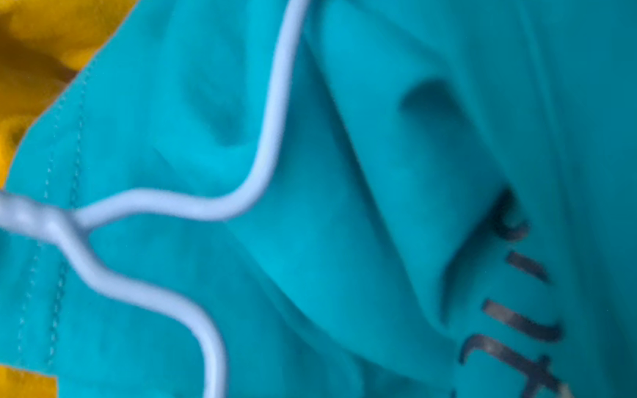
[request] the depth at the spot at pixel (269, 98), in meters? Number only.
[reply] 0.084
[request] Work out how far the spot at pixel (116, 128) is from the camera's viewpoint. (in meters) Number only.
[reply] 0.104
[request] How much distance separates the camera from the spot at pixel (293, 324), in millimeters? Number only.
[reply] 98
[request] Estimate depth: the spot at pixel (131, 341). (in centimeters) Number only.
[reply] 9.7
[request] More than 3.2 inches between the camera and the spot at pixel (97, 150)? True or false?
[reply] true
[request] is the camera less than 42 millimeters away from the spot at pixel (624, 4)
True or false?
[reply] false
